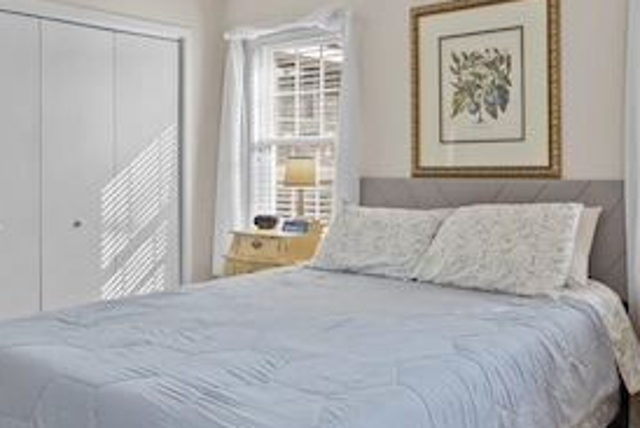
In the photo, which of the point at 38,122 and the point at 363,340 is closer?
the point at 363,340

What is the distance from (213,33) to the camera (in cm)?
485

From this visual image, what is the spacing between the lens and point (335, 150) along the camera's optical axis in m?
4.32

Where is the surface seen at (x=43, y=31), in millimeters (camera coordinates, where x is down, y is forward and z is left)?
(-1031, 3975, 1541)

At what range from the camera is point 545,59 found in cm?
329

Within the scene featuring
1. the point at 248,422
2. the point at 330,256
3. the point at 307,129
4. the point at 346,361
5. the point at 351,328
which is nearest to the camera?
the point at 248,422

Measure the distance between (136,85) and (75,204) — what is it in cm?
84

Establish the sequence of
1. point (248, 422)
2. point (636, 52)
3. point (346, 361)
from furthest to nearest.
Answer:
point (636, 52), point (346, 361), point (248, 422)

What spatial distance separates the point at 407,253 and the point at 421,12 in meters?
1.36

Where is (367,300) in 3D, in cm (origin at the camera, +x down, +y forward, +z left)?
(33, 281, -20)

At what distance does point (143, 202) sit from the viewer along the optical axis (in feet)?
15.0

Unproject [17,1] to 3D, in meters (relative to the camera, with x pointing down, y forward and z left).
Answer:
(-1.15, 3.81, 1.62)

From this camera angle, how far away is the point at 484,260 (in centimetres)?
301

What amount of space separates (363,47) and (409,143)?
2.15 ft

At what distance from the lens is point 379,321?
8.00 ft

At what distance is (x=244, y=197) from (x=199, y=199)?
11.8 inches

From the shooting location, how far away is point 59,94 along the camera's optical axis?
4.07m

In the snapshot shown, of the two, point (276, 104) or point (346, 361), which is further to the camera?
point (276, 104)

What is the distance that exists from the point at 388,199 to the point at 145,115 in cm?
169

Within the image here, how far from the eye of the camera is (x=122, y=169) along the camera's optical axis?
174 inches

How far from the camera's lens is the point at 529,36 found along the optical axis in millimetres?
3339

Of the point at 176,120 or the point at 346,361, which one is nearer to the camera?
the point at 346,361

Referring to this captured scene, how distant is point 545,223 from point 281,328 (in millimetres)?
1294
